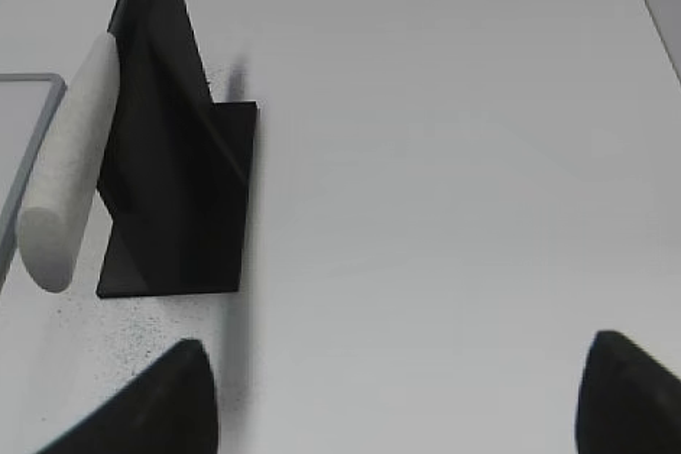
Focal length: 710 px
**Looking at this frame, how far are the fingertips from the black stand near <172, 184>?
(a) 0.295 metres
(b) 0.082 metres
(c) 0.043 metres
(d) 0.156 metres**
a

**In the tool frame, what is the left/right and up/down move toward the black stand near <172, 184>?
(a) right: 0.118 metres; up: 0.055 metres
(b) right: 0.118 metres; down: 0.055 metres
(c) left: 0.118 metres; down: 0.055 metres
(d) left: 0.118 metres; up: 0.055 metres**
c

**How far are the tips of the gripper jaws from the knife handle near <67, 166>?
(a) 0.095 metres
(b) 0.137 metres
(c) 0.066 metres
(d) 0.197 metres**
d

